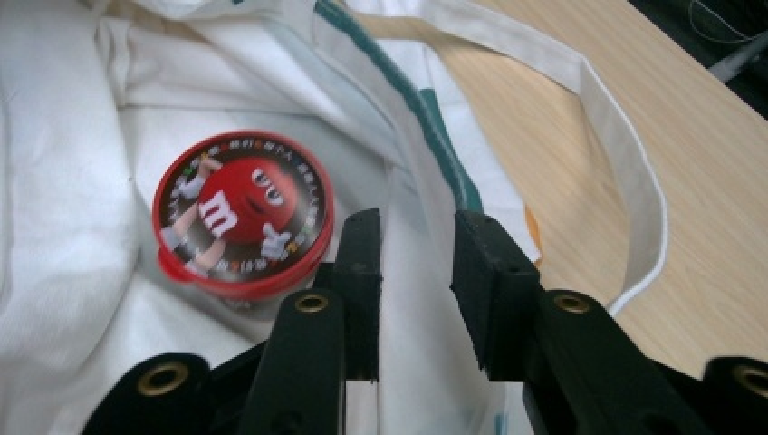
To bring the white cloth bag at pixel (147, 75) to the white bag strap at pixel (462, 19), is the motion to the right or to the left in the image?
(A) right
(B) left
(A)
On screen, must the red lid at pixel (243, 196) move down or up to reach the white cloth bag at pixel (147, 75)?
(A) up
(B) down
(A)
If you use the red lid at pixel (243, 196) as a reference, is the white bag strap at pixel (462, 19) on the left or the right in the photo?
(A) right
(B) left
(A)
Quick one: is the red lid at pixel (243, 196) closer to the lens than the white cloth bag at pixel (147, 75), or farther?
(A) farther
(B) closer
(B)
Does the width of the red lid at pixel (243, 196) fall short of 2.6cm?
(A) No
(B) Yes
(A)
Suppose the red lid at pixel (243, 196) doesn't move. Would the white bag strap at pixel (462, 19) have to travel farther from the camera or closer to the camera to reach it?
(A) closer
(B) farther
(A)
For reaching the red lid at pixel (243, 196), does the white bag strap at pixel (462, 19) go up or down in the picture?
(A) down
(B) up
(A)
